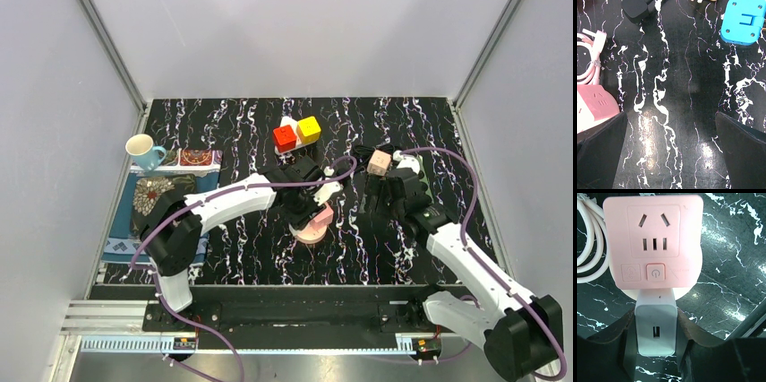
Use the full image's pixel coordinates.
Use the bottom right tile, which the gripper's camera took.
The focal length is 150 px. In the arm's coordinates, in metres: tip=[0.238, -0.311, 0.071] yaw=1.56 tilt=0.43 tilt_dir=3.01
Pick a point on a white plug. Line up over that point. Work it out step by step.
White plug: pixel (654, 329)
Spot straight below the gripper: (657, 308)
Offset right in the image ≈ -0.004 m
Offset up in the image ≈ 0.003 m
Image right, in the arm's axes = (cos(yaw), sin(yaw)) = (cos(1.56), sin(1.56)) = (0.011, 1.000)
Image up, in the arm's axes = (-sin(yaw), cos(yaw)) = (-1.000, 0.011)
Move = offset right × image right + offset up × image up = -0.004 × (0.011, 1.000) + 0.003 × (-1.000, 0.011) = (-0.003, -0.004) m
Target = tip + move = (0.238, -0.311) + (-0.003, -0.004) = (0.235, -0.315) m
Distance to move = √((-0.003)² + (-0.004)²) = 0.005 m
Lined up to begin with (within 0.02 m)? 0.005 < 0.02, so yes
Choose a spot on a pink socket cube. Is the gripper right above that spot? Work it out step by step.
Pink socket cube: pixel (653, 236)
Spot straight below the gripper: (657, 308)
Offset right in the image ≈ -0.005 m
Offset up in the image ≈ 0.070 m
Image right, in the arm's axes = (cos(yaw), sin(yaw)) = (cos(1.56), sin(1.56)) = (0.011, 1.000)
Image up, in the arm's axes = (-sin(yaw), cos(yaw)) = (-1.000, 0.011)
Move = offset right × image right + offset up × image up = -0.005 × (0.011, 1.000) + 0.070 × (-1.000, 0.011) = (-0.070, -0.004) m
Target = tip + move = (0.238, -0.311) + (-0.070, -0.004) = (0.168, -0.315) m
Distance to move = √((-0.070)² + (-0.004)²) = 0.070 m
Lined up (within 0.02 m)? 0.070 ≥ 0.02, so no
